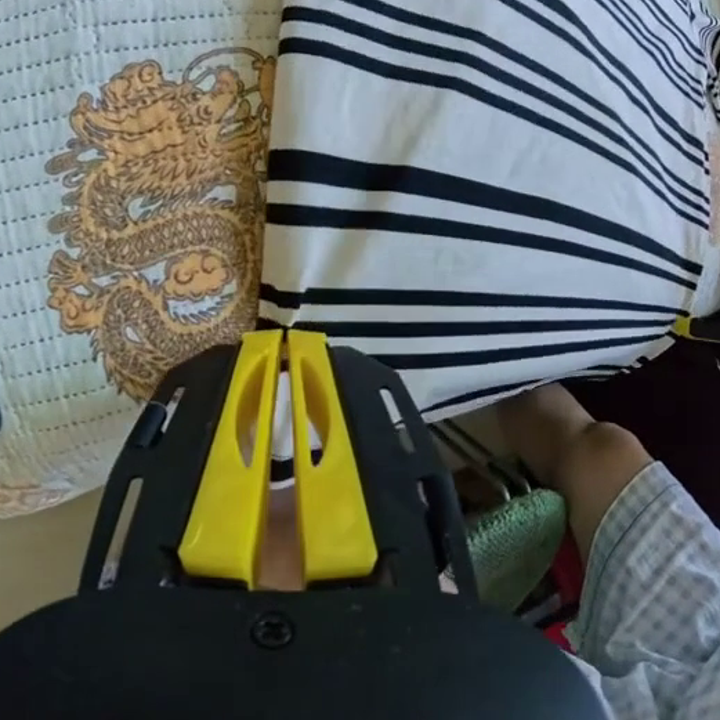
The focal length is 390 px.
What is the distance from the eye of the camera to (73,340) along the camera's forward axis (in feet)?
0.537

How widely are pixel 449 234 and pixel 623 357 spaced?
0.355 metres

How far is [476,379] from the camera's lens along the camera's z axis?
28.9 centimetres

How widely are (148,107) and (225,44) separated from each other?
0.055 m

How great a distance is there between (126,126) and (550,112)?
309mm

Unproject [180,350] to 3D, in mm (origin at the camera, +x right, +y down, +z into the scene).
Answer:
(-95, -4, 192)

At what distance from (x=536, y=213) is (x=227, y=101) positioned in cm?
23.4

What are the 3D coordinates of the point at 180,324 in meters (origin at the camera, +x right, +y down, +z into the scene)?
(-0.094, -0.018, 0.189)

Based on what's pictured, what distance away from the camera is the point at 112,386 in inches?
7.00

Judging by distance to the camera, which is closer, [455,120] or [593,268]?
[455,120]

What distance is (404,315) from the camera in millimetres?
238

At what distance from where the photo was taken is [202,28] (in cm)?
14.6

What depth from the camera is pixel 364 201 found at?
0.209 metres

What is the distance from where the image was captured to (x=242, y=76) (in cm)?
16.7

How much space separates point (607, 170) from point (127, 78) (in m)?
0.397

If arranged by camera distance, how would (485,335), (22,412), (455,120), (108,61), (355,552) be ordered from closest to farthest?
(355,552), (108,61), (22,412), (455,120), (485,335)

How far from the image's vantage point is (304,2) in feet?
0.518

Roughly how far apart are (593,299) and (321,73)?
31.9cm

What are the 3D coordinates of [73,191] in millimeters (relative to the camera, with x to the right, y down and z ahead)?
(-140, -84, 146)

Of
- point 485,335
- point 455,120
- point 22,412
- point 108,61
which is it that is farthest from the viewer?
point 485,335

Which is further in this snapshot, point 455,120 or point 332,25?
point 455,120

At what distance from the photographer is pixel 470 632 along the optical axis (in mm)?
53

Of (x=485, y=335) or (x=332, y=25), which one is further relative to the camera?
(x=485, y=335)
